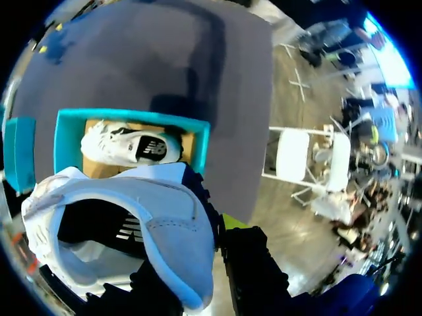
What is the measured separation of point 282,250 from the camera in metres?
1.69

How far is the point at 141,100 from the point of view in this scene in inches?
13.11

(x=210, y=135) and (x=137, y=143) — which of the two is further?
(x=210, y=135)

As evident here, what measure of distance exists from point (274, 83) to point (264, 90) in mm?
1174

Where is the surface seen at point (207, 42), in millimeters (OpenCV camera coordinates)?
(-6, -405, 342)

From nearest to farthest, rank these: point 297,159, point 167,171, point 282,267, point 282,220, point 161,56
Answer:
point 167,171 < point 161,56 < point 297,159 < point 282,220 < point 282,267

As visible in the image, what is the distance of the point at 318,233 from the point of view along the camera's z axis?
1.95 m

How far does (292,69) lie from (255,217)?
192.6cm

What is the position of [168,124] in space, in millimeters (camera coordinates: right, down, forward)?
(-94, -83, 293)

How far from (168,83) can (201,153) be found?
24.7cm

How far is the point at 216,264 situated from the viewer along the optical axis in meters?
1.43

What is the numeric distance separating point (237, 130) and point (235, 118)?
0.04 m

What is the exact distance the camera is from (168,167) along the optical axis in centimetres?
12.2

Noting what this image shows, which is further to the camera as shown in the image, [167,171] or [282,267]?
[282,267]

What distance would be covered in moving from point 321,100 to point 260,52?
77.08 inches

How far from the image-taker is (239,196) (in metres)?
0.44

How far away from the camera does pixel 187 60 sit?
13.47 inches

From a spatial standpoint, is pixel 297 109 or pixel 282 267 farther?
pixel 282 267

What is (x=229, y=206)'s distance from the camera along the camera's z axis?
0.44 metres

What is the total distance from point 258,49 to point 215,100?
1.010 feet

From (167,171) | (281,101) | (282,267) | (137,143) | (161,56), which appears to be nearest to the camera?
(167,171)

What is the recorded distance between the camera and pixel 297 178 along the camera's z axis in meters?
0.95

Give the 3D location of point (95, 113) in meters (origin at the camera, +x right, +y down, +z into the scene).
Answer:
(-0.233, -0.097, 0.199)
